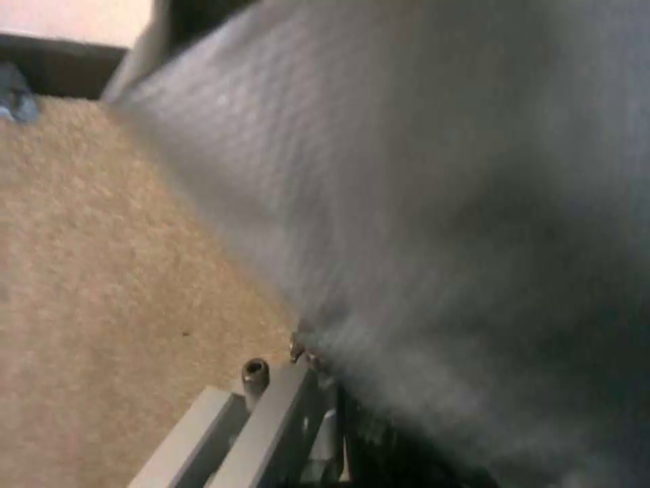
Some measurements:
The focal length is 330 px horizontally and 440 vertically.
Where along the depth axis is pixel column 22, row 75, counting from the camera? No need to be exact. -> 31 cm
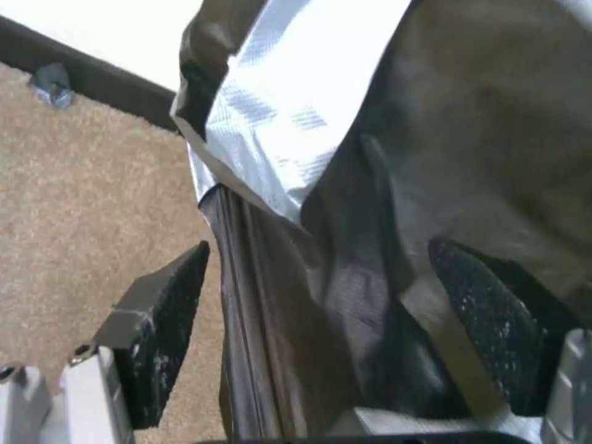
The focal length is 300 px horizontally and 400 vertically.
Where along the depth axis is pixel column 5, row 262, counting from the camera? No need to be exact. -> 31 cm
